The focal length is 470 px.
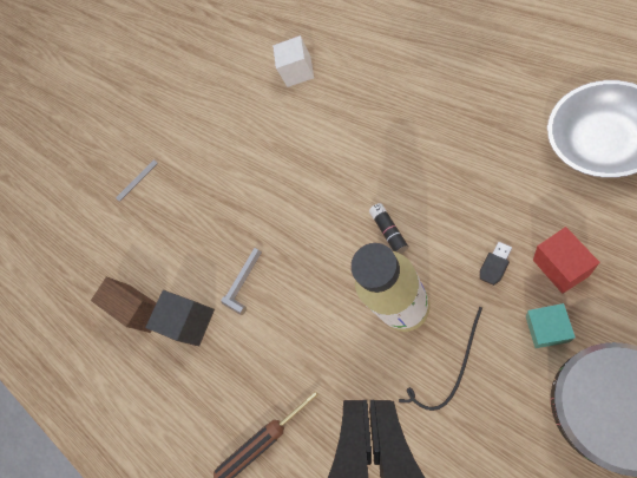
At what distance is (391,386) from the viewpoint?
39.4cm

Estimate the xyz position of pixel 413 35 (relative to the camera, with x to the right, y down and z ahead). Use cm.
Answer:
(10.4, -22.1, 50.8)

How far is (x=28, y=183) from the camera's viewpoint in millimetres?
626

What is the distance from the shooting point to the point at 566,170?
0.407 meters

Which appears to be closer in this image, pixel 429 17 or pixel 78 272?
pixel 429 17

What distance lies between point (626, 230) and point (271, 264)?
1.027 feet

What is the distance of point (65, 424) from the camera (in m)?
0.484

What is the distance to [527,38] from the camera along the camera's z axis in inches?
18.22

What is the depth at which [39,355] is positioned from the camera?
524 millimetres

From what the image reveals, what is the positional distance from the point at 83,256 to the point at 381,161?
0.360 metres

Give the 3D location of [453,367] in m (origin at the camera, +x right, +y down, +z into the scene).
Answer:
(0.111, 0.105, 0.383)

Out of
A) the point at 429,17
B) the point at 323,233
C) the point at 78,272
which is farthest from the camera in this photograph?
the point at 78,272

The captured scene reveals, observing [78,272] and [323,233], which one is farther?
[78,272]

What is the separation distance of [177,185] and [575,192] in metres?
0.409

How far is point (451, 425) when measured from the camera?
370 mm

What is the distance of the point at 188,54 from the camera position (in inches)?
24.12

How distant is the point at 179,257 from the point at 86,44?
0.398 m
